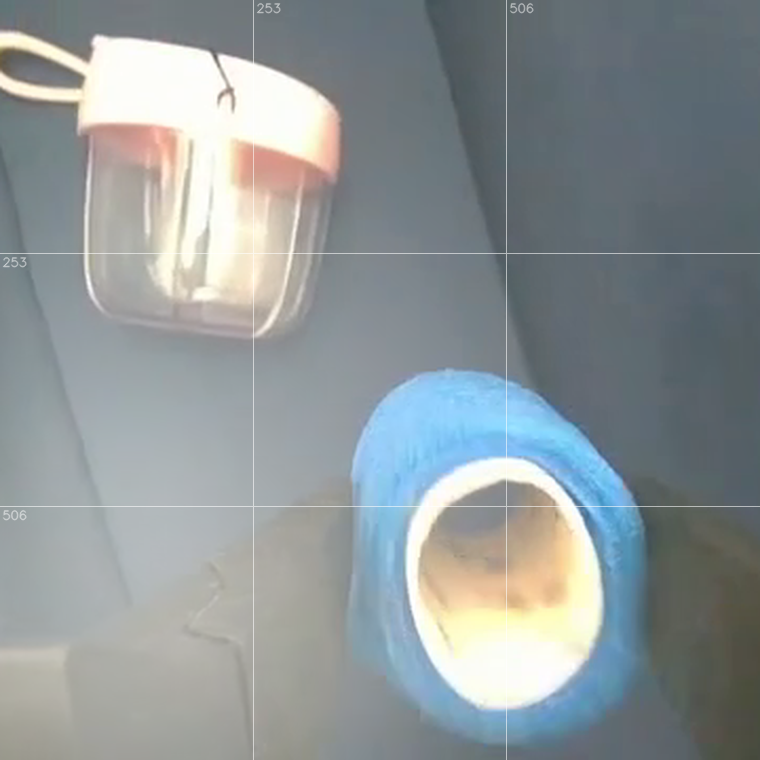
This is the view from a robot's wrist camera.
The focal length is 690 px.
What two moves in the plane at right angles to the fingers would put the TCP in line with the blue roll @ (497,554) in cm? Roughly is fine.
Right 0 cm; down 1 cm.
